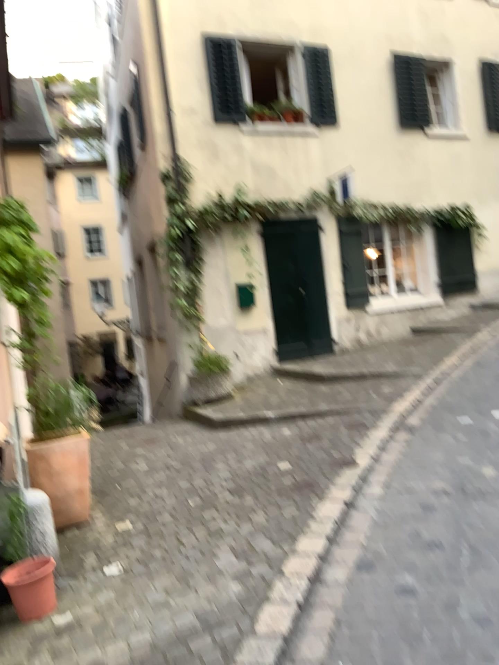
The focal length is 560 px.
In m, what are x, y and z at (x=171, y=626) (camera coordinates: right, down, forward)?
(-0.35, 1.31, 2.47)

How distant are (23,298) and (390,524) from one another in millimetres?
2906

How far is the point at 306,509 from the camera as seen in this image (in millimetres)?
3477

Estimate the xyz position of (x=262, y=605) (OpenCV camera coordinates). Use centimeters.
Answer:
(5, 123, 249)

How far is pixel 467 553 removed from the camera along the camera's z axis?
8.95 ft

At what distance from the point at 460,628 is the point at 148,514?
2324 mm

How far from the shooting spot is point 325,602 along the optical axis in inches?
98.6

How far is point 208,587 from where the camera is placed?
275 centimetres

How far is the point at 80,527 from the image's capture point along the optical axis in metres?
3.89

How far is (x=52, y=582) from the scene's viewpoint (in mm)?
2867

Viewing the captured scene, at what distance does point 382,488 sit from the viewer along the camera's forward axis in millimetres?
3656

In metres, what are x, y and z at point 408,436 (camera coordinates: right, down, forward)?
(1.29, 0.87, 4.57)

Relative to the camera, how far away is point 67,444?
12.9 feet

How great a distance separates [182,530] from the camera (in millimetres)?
3527

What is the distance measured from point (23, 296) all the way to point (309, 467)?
96.2 inches
